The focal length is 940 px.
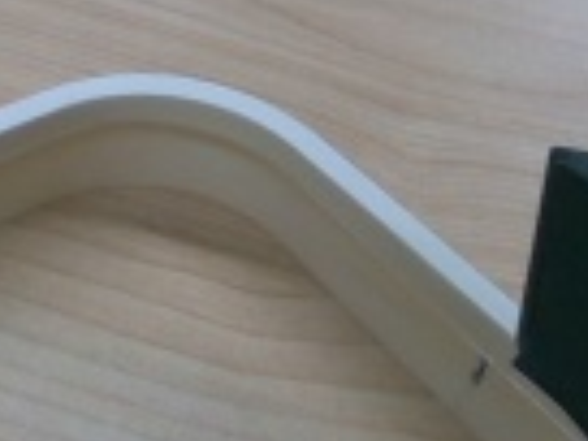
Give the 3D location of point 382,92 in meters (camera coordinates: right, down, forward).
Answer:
(0.021, -0.032, 0.245)

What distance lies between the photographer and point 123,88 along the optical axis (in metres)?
0.18

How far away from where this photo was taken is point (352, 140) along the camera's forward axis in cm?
23.1

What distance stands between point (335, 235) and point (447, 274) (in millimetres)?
28

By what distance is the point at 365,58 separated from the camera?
0.828ft

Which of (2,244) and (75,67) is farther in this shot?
(75,67)

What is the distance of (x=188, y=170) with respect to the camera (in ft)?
0.67

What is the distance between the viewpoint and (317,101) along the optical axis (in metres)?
0.24

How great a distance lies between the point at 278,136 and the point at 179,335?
0.142ft

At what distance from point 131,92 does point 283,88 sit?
6.7cm

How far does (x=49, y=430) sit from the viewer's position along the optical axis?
0.548 feet

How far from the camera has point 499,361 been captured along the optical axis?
0.17 meters

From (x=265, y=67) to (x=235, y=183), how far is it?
54mm

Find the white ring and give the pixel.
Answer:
[179, 118]

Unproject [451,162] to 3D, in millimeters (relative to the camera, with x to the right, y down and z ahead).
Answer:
(35, -14, 233)

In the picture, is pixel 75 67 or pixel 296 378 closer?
pixel 296 378

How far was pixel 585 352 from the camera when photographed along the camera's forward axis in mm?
102
